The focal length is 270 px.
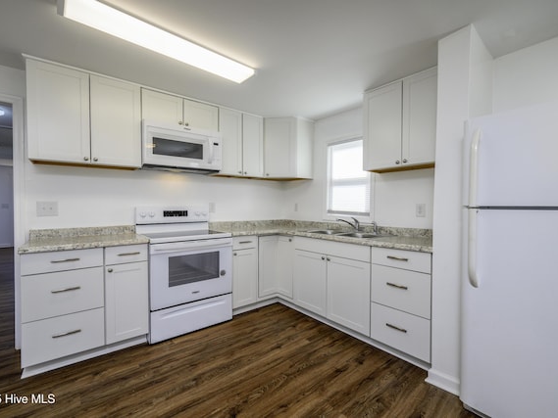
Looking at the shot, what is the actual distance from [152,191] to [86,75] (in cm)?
114

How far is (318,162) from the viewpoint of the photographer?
359 cm

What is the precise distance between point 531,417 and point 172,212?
3075 mm

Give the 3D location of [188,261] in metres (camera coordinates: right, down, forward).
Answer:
(-0.85, 0.50, 2.54)

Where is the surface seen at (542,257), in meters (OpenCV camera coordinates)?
(1.31, 0.24, 1.33)

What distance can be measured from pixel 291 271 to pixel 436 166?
1.84 meters

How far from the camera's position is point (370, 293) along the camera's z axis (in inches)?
89.4

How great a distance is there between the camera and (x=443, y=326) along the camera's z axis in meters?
1.78

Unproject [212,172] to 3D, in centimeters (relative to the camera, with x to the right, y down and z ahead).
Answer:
(-75, -41, 303)

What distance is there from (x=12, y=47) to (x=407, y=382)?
3659mm

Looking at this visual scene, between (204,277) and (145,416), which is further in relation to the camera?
(204,277)

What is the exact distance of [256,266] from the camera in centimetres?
307

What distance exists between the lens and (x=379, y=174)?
114 inches

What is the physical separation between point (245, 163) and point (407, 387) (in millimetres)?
2639

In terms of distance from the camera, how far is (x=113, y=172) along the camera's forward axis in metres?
2.66

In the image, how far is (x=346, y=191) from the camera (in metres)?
3.29

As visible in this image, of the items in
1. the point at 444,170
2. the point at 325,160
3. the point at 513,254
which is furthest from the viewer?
the point at 325,160

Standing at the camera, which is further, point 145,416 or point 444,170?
point 444,170

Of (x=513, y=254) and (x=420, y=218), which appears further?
(x=420, y=218)

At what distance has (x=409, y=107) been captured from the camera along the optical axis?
232 cm

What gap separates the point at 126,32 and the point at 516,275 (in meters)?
2.68

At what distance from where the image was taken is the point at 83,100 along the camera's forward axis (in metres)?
2.26

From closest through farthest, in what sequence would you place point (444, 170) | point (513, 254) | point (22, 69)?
point (513, 254)
point (444, 170)
point (22, 69)
